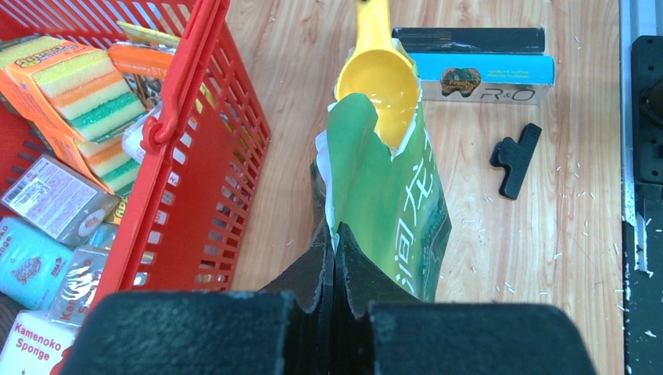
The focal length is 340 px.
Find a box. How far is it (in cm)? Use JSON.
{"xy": [464, 77], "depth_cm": 41.5}
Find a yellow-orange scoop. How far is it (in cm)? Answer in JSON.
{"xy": [376, 76], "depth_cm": 23.8}
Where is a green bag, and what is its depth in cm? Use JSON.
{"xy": [383, 185], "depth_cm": 18.8}
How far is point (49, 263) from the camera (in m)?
0.36
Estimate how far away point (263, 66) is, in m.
0.52
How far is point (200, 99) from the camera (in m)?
0.28
